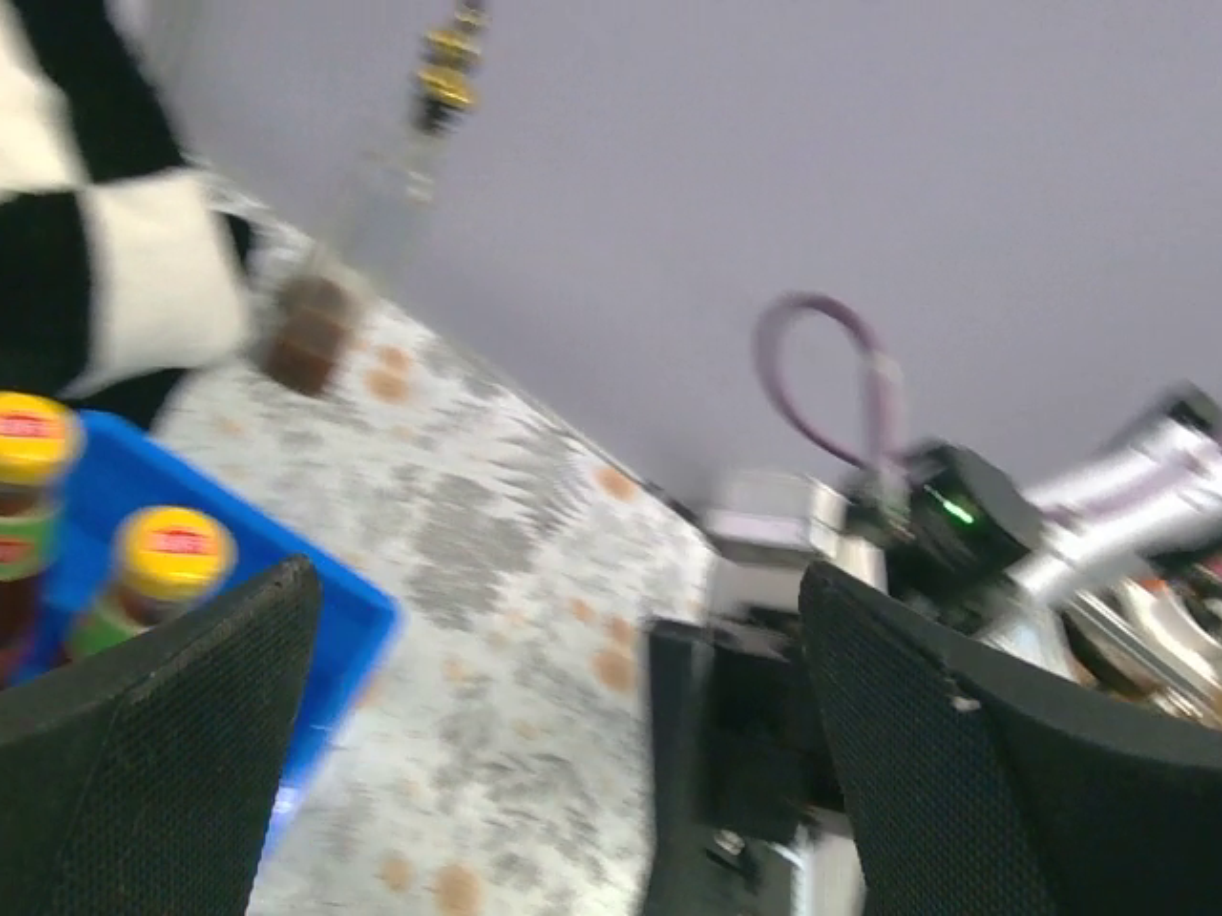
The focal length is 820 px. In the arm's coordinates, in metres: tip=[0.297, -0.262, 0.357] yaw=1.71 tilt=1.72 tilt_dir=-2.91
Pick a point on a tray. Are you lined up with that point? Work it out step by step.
Tray: at (126, 476)
Spot straight below the gripper: below the image
Gap right in the image ≈ -0.108 m
Gap up in the image ≈ 0.234 m
Image right, in the arm's axes = (cos(yaw), sin(yaw)) = (cos(1.71), sin(1.71)) = (-0.139, 0.990)
Image up, in the arm's axes = (-sin(yaw), cos(yaw)) = (-0.990, -0.139)
Move = gap right * image right + gap up * image up = -0.108 * (-0.139, 0.990) + 0.234 * (-0.990, -0.139) = (-0.217, -0.139) m
New position = tip + move = (0.297, -0.262) + (-0.217, -0.139) = (0.080, -0.401) m
Distance to move = sqrt((-0.217)^2 + (-0.139)^2) = 0.258 m
Lined up (within 0.02 m)? 0.258 >= 0.02, so no
